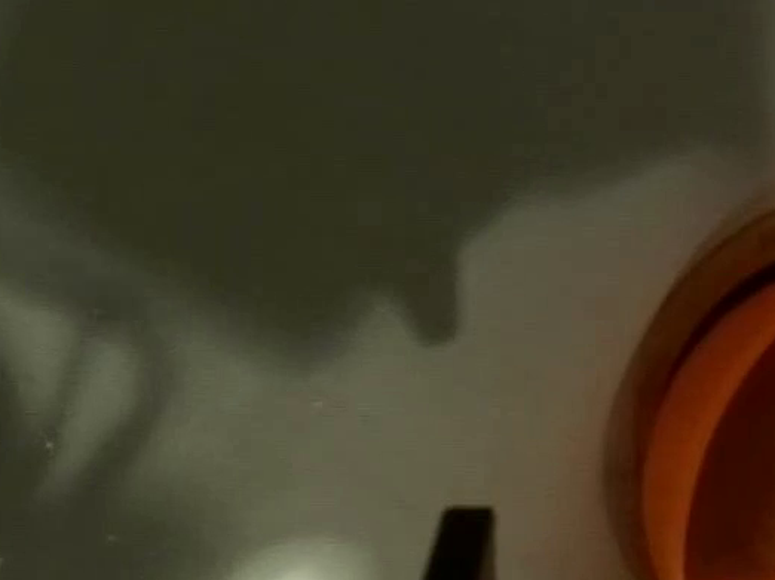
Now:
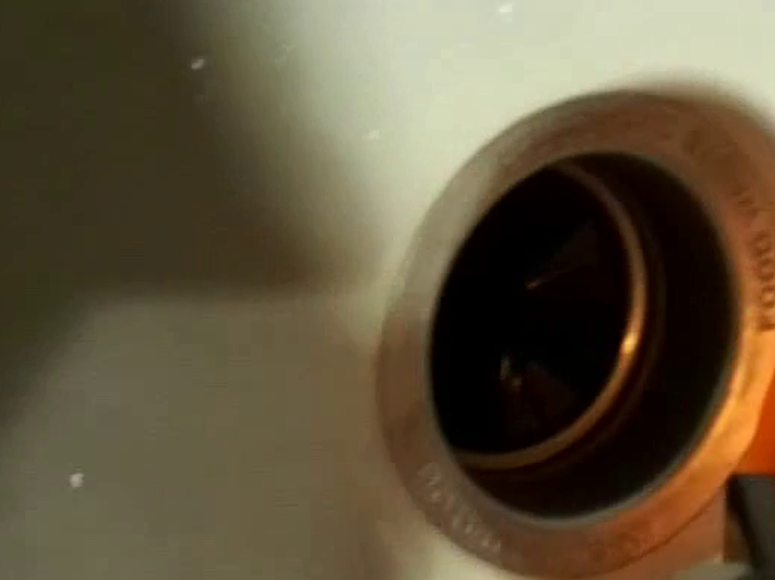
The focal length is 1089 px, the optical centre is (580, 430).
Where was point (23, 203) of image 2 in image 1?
[326, 221]
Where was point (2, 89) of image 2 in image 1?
[330, 120]
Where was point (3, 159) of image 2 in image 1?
[319, 180]
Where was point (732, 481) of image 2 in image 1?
on the gripper
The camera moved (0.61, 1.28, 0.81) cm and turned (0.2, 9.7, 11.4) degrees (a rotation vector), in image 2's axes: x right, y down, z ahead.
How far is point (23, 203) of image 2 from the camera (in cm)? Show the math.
Same point in image 1: (326, 221)
Lens distortion: small
Corrected for the turn = (326, 221) rotated by (-0.2, -9.7, -11.4) degrees = (84, 289)
Disparity in y = 289 - 203 = 86 px
Pixels from centre = 289 - 430 = -141 px
Depth = (focal length * move down - pixels from centre * move ahead) / disparity = (1089 * 1.28 - (-141) * 0.81) / 86 = (1393.92 - (-114.21)) / 86 = 1508.13 / 86 = 17.5 cm
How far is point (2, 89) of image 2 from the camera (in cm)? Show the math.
Same point in image 1: (330, 120)
Lens distortion: small
Corrected for the turn = (330, 120) rotated by (-0.2, -9.7, -11.4) degrees = (66, 183)
Disparity in y = 183 - 89 = 94 px
Pixels from centre = 183 - 430 = -247 px
Depth = (focal length * move down - pixels from centre * move ahead) / disparity = (1089 * 1.28 - (-247) * 0.81) / 94 = (1393.92 - (-200.07)) / 94 = 1593.99 / 94 = 17.0 cm
